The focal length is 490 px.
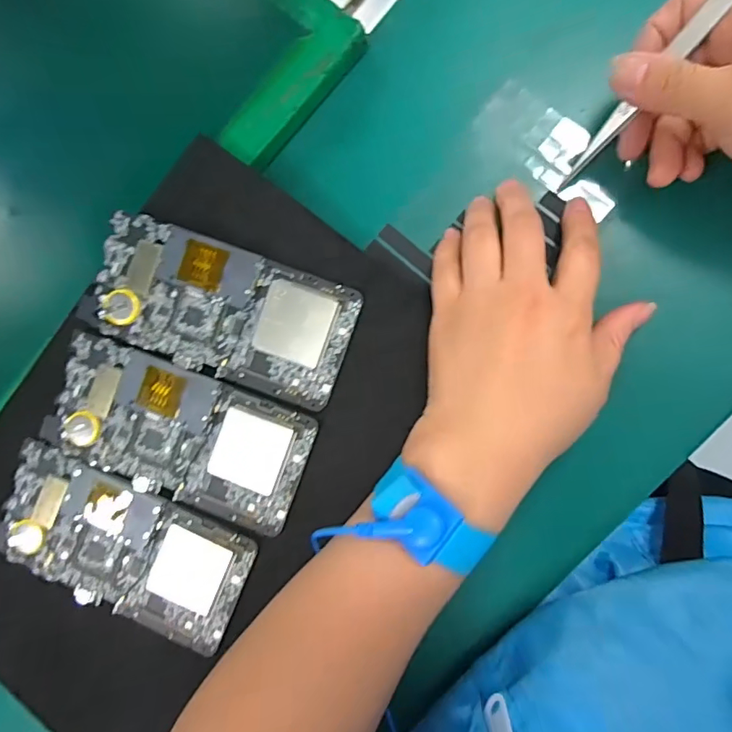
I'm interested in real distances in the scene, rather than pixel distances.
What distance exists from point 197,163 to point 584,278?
0.228 meters

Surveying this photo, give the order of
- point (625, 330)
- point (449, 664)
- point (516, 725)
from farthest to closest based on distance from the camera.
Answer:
point (449, 664) > point (625, 330) > point (516, 725)

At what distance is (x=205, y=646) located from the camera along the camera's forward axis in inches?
11.42

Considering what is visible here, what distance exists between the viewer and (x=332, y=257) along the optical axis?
0.285m

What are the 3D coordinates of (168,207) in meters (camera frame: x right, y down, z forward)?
(-0.116, -0.094, 0.289)

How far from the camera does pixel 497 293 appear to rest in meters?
0.232

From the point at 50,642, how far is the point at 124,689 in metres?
0.052

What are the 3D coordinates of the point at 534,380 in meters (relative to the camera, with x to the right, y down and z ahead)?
(0.076, 0.006, 0.218)

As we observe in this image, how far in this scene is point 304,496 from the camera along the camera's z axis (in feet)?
0.941

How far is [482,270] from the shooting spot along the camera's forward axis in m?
0.238

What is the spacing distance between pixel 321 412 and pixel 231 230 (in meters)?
0.118

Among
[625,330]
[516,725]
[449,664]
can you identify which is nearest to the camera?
[516,725]

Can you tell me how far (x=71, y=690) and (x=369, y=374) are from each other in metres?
0.256

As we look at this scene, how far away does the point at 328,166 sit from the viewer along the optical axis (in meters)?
0.297

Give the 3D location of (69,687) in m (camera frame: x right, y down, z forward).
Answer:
(-0.174, 0.188, 0.298)

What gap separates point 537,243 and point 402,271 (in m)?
0.077

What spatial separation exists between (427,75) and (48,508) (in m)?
0.355

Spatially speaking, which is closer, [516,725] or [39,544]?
[516,725]

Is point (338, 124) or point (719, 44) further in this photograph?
point (338, 124)

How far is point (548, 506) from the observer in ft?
0.912

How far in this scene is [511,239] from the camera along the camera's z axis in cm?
24.1

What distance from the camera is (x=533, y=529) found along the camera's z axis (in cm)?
27.8
